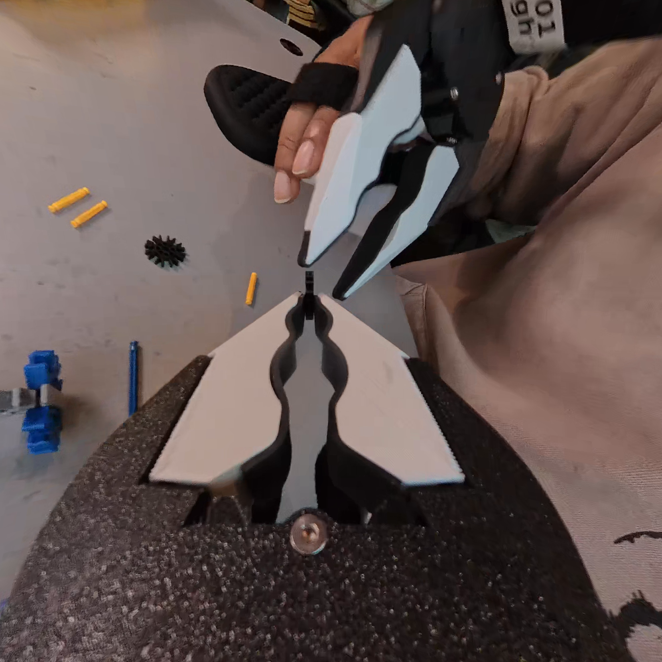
depth from camera for the spot at pixel 536,198
Answer in a sentence.
Answer: It's roughly 34.4 cm from the lens.
Estimate how far the spot at pixel 50,436 lies from the spot at pixel 307,422 in the physical scene. Tell me briefly.
Answer: Around 11.7 cm, point to point.
The spot at pixel 251,41 is how far from the camera? Answer in a sentence.
Answer: The spot at pixel 251,41 sits about 40.1 cm away.
How far off is the spot at pixel 78,448 from the spot at pixel 189,36? Tell me briefly.
Answer: Close to 41.7 cm.
Give an estimate of the distance between the spot at pixel 536,198 and the spot at pixel 251,41. Tell me briefly.
Answer: About 39.2 cm.
Distance of the spot at pixel 189,36 from camera < 70 cm?
Answer: Yes
